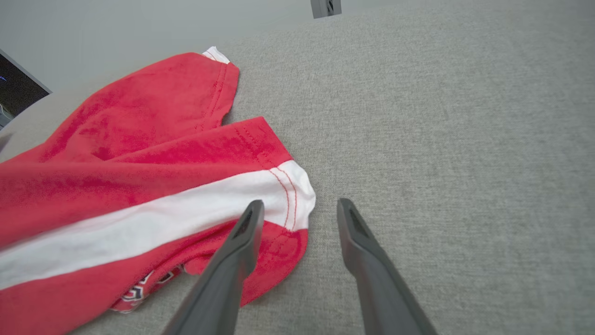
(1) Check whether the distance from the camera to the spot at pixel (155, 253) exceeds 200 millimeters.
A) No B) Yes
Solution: A
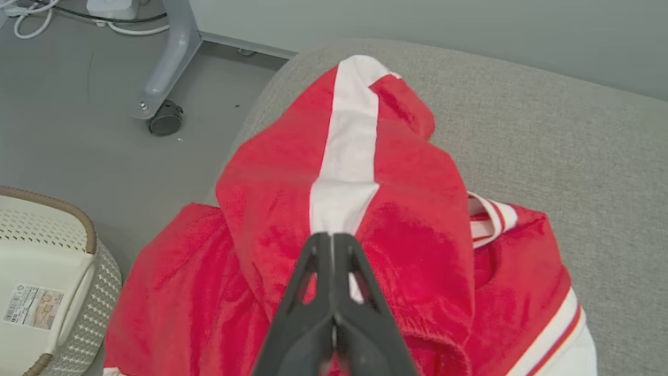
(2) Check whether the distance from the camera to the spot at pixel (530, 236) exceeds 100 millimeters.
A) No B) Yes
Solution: B
